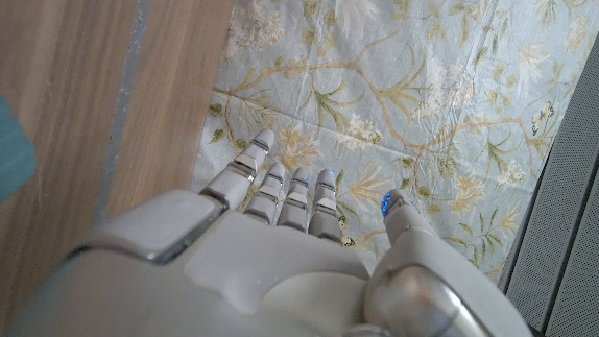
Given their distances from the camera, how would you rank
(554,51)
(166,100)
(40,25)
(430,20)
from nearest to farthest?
(40,25)
(166,100)
(430,20)
(554,51)

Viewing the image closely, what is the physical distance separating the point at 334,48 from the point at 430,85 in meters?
0.220

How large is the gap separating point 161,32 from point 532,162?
0.845 m

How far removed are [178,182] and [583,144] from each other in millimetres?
1527

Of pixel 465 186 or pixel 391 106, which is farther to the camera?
pixel 465 186

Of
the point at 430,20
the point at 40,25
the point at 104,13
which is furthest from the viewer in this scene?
the point at 430,20

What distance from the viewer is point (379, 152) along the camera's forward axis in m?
0.522

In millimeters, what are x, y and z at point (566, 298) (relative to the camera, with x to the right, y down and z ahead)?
(1179, 533, 963)

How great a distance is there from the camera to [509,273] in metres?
1.184

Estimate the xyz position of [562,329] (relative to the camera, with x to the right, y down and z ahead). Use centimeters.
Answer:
(116.1, 65.4, 95.8)

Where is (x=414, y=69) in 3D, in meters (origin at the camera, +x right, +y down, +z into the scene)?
(0.245, -0.193, 0.483)

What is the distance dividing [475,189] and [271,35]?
1.916 ft

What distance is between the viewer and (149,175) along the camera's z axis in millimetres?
321

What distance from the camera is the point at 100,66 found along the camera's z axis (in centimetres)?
19.8

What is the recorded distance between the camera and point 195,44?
356 mm

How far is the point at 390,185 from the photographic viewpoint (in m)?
0.541

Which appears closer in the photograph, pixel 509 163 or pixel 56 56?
pixel 56 56

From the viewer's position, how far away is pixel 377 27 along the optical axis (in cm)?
46.7

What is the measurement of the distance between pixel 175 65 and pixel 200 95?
117 millimetres

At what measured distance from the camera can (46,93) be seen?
0.529ft

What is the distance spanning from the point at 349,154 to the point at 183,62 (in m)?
0.350

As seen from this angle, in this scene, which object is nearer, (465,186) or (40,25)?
(40,25)

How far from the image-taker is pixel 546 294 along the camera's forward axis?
40.34 inches
